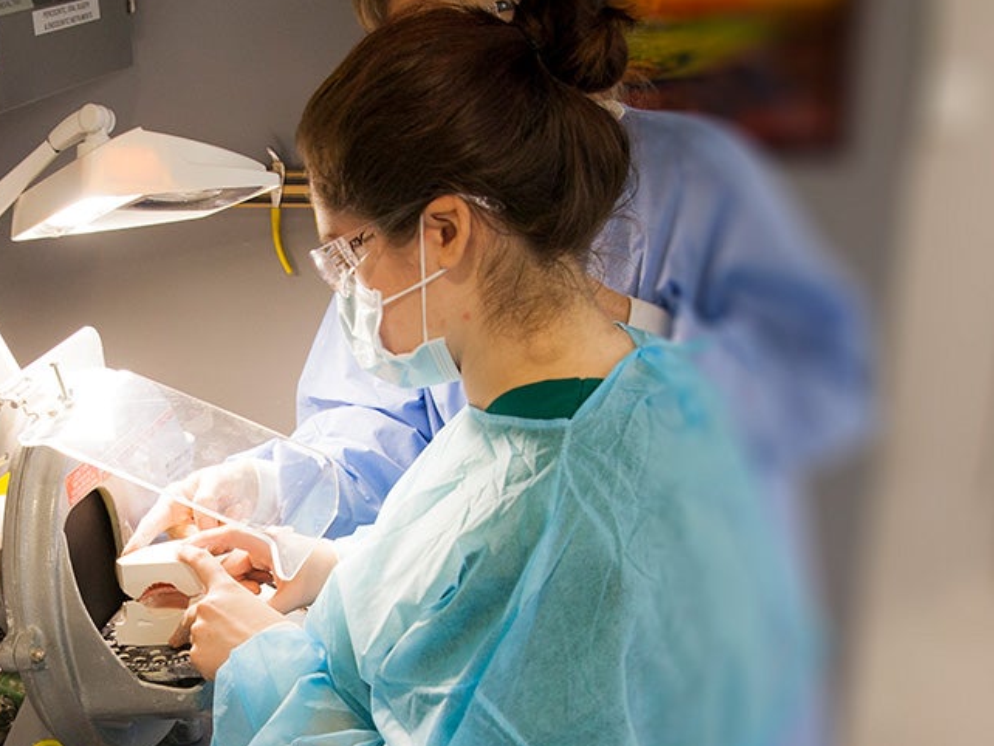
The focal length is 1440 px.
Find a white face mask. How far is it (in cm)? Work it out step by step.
Position in the image: (372, 333)
Opposite edges: (344, 279), (437, 384)
Apparent span = √((437 - 344)² + (384 - 279)²) = 140 px
Physical span ≈ 10.7 cm
Distance = focal length × physical span / apparent span = 1440 × 10.7 / 140 = 110.1 cm
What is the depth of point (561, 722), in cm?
90.8
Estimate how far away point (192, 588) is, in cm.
114.3
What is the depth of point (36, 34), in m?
1.06
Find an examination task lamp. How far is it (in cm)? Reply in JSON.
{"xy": [67, 211], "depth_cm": 102.7}
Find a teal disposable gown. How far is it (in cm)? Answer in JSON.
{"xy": [525, 694], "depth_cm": 91.7}
